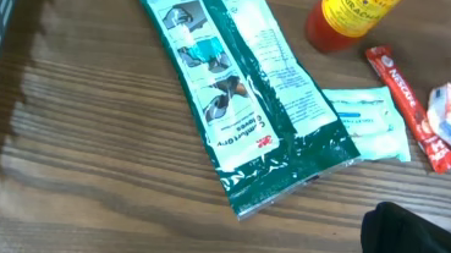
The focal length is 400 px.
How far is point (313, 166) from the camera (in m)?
0.371
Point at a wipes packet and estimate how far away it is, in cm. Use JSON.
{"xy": [276, 142], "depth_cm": 37.4}
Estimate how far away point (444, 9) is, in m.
0.515
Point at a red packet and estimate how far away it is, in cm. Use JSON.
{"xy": [443, 159], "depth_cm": 42.7}
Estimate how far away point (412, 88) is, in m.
0.460
